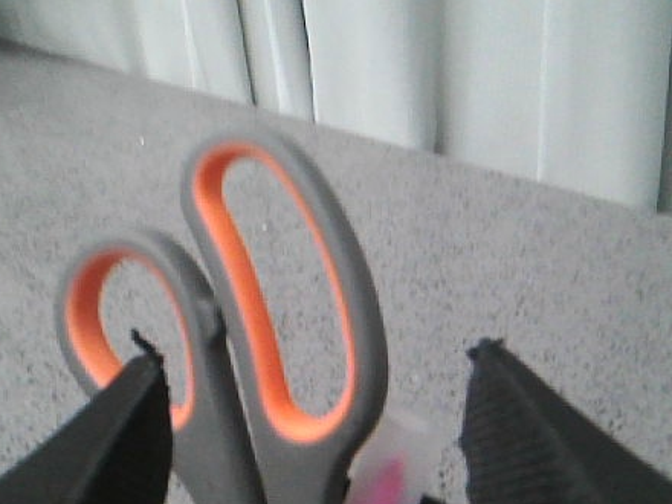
> Aligning with the scissors. Lateral correction? Vertical correction?
a: 1.2 cm to the left, 2.9 cm up
b: 1.2 cm to the left, 2.9 cm down
b: 1.2 cm to the left, 2.9 cm down
> How far does the hand have to reach forward to get level with the scissors?
a: 1.2 cm
b: 2.2 cm
b: 2.2 cm
